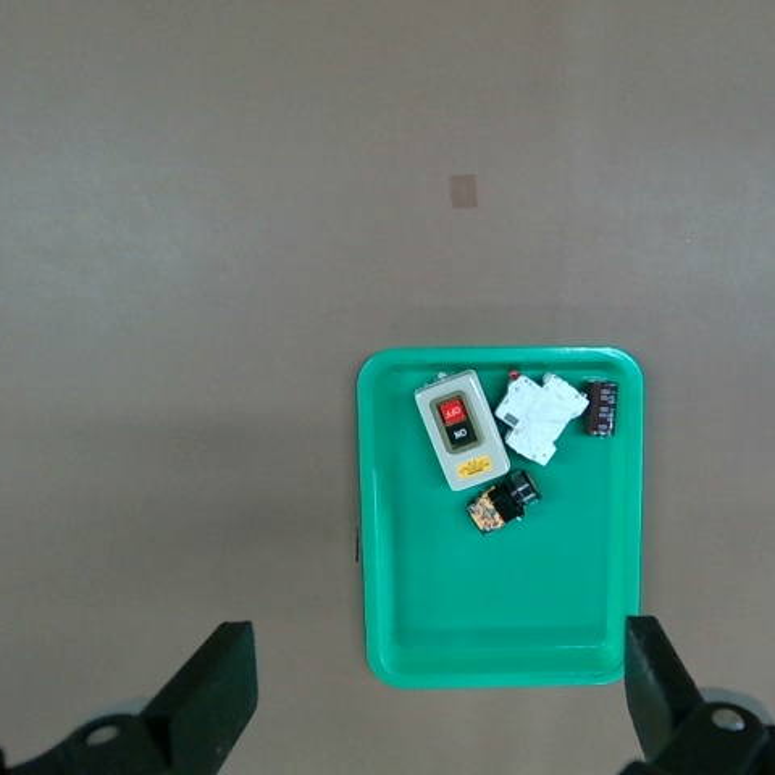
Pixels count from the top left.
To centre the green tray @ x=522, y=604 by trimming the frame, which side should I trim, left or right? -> left
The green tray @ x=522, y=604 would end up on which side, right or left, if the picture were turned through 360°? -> right
